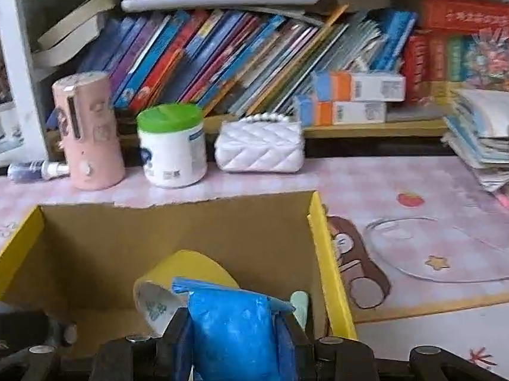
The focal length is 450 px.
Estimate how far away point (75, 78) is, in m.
0.600
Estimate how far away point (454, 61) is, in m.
0.721
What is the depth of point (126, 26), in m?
0.683
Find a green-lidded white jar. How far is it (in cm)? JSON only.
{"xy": [170, 130], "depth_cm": 58.6}
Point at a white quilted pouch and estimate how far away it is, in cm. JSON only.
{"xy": [265, 141], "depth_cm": 61.8}
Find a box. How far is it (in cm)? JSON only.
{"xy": [74, 262], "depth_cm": 38.2}
